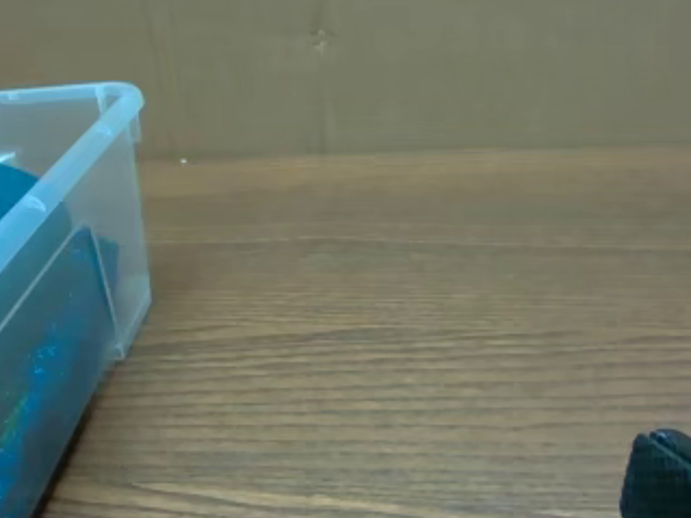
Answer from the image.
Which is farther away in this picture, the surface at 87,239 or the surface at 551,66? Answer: surface at 551,66
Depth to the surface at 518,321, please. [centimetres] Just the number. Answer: 40.9
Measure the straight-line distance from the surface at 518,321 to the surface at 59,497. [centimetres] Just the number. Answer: 25.6
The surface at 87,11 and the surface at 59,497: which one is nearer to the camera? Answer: surface at 59,497
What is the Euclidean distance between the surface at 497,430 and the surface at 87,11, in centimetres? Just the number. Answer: 50.4
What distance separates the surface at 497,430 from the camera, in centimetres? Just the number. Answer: 34.2
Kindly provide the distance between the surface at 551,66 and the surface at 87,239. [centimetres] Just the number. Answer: 42.5
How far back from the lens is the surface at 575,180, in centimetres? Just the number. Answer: 55.3
